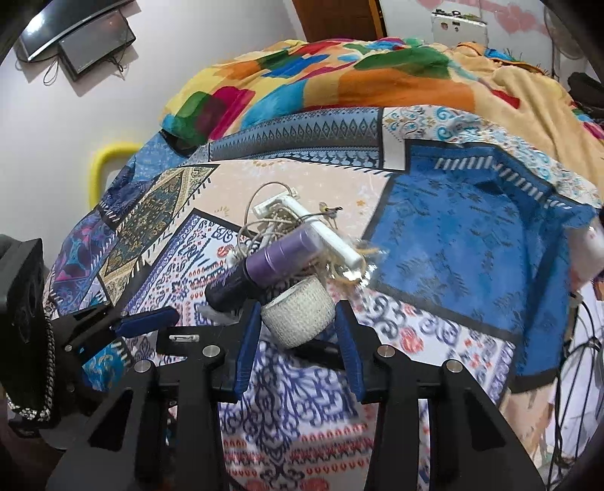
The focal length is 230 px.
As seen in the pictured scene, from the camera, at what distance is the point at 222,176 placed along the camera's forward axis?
270 mm

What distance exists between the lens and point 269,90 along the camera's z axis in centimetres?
41.1

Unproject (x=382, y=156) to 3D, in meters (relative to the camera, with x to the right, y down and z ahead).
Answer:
(0.102, -0.109, 0.245)

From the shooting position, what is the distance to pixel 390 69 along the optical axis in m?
0.223

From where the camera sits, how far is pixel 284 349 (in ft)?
0.457

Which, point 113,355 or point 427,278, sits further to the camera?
point 113,355

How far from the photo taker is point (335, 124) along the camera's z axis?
266mm

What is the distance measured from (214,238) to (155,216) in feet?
0.496

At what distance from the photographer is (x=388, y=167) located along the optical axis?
0.243 metres

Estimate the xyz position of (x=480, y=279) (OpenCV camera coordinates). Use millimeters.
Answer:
(123, 20, 118)

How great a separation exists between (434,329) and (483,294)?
1.68 inches

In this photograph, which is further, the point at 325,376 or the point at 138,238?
the point at 138,238

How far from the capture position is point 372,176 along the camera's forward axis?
0.630 feet

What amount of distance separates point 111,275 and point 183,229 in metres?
0.149

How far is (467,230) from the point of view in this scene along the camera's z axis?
0.453 feet

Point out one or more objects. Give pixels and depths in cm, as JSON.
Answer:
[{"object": "white tape roll", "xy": [298, 315], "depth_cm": 10.8}, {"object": "bed", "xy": [471, 241], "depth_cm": 13.3}]

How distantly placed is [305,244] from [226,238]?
10.6 centimetres
